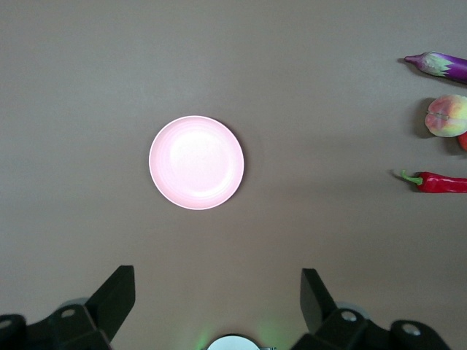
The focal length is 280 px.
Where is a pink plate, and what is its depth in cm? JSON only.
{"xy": [197, 164], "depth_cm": 60.5}
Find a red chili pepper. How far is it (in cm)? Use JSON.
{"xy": [430, 182], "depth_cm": 56.8}
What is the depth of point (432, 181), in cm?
56.7
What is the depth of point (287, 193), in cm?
61.8
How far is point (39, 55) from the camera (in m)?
0.57
